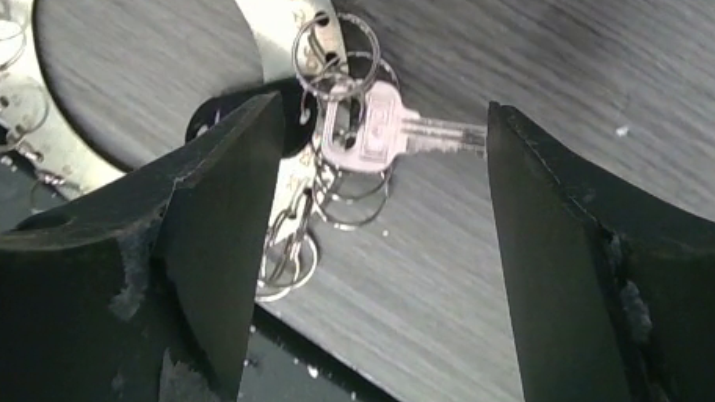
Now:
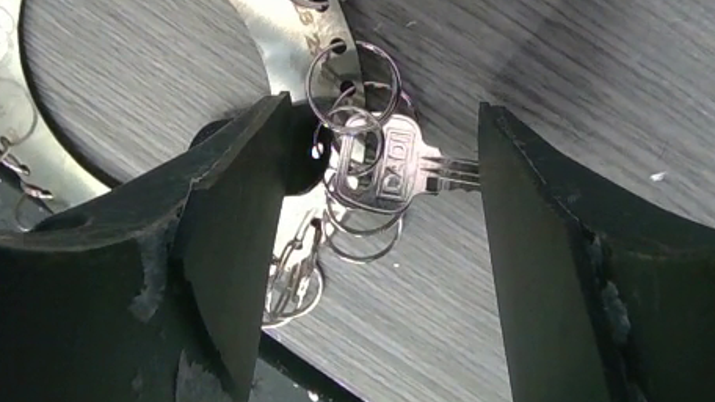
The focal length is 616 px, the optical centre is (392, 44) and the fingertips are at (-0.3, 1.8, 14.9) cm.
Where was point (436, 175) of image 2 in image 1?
[415, 136]
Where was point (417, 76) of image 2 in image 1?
[396, 45]
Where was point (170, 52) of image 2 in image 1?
[170, 36]
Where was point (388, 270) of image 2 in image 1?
[377, 238]
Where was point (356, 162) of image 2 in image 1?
[341, 127]
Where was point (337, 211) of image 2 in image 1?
[327, 180]
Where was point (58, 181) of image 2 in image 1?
[70, 166]
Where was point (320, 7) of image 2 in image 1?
out of view
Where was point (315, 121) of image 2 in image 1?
[302, 91]
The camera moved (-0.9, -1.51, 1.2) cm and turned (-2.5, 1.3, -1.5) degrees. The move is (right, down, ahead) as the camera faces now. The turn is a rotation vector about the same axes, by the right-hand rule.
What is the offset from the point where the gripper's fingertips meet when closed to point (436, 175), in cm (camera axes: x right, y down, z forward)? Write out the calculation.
Same point in image 1: (415, 136)
Lens distortion: small
Corrected for the turn = (415, 136) rotated by (2.5, -1.3, 1.5) degrees = (399, 109)
Disparity in y = 109 − 175 = -66 px
Pixels from centre = 109 − 44 = 65 px
Depth = (focal length × move down − pixels from centre × move ahead) / disparity = (616 × (-1.51) − 65 × 1.2) / (-66) = (-930.16 − 78) / (-66) = -1008.16 / (-66) = 15.3 cm
Right of the camera = (x − centre x) × depth / focal length = (436 − 392) × 15.3 / 616 = 1.1 cm
Down from the camera = (y − centre y) × depth / focal length = (175 − 44) × 15.3 / 616 = 3.3 cm
Offset = (right, down, depth) − fingertips = (1.1, 3.3, 15.3) − (-0.3, 1.8, 14.9) = (1.4, 1.5, 0.4) cm
Would closing now pinch that exact spot? maybe
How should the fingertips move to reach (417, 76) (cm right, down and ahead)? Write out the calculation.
Same point in image 1: (396, 45)
Lens distortion: small
Corrected for the turn = (396, 45) rotated by (2.5, -1.3, 1.5) degrees = (382, 18)
Disparity in y = 18 − 76 = -58 px
Pixels from centre = 18 − 44 = -26 px
Depth = (focal length × move down − pixels from centre × move ahead) / disparity = (616 × (-1.51) − (-26) × 1.2) / (-58) = (-930.16 − (-31.2)) / (-58) = -898.96 / (-58) = 15.5 cm
Right of the camera = (x − centre x) × depth / focal length = (417 − 392) × 15.5 / 616 = 0.6 cm
Down from the camera = (y − centre y) × depth / focal length = (76 − 44) × 15.5 / 616 = 0.8 cm
Offset = (right, down, depth) − fingertips = (0.6, 0.8, 15.5) − (-0.3, 1.8, 14.9) = (0.9, -1.0, 0.6) cm
Would closing now pinch that exact spot? maybe
